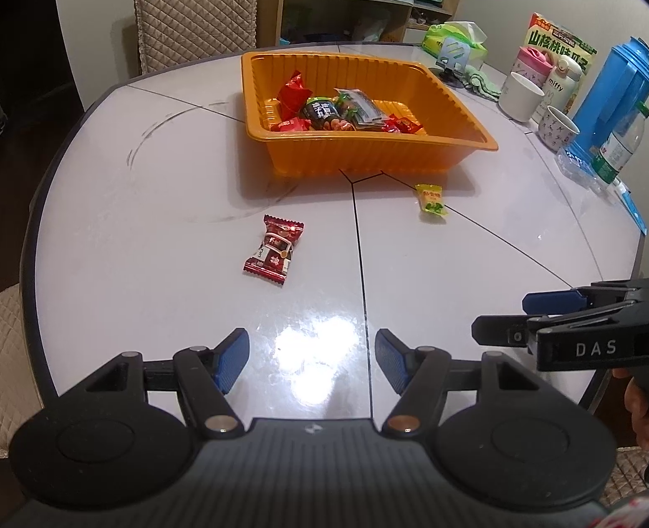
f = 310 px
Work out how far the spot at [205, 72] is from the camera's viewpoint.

0.426 metres

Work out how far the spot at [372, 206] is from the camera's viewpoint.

0.310 metres

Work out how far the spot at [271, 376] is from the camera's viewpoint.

0.211 metres

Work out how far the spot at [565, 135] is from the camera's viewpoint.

0.436 metres

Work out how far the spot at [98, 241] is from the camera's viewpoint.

0.241 metres

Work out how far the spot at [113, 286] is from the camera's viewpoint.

0.223 metres

